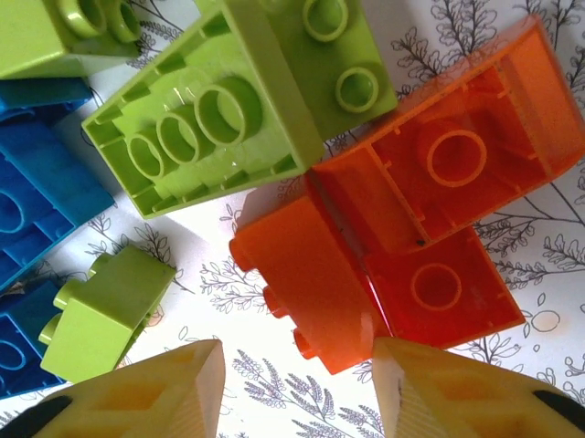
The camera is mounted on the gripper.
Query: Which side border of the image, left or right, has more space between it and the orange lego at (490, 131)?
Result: left
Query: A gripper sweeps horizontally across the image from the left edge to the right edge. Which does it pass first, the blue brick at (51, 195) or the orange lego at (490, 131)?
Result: the blue brick
